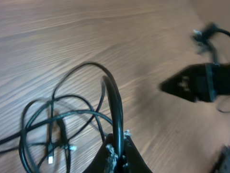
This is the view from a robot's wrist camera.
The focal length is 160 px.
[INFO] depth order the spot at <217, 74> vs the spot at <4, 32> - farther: The spot at <4, 32>.
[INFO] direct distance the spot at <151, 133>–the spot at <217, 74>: 0.234 meters.
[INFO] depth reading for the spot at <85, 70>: 0.396 meters.
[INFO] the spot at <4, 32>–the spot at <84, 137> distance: 0.282 meters.
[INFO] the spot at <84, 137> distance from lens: 0.341 meters.
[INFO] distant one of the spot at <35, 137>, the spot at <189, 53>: The spot at <189, 53>.
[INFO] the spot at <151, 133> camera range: 0.422 meters.
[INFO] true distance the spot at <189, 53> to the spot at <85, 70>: 0.467 meters.
